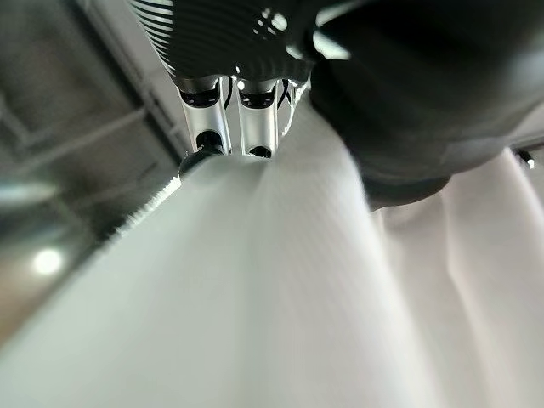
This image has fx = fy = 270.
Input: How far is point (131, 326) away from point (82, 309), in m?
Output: Approx. 0.020 meters.
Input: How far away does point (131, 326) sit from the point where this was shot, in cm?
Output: Approx. 7.6 centimeters.
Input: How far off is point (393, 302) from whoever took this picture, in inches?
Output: Approx. 2.5 inches.
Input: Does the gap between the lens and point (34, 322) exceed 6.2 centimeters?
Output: Yes.
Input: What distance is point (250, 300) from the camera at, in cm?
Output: Approx. 6.5 centimeters.
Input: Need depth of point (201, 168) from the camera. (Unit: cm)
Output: Approx. 9.2 centimeters.
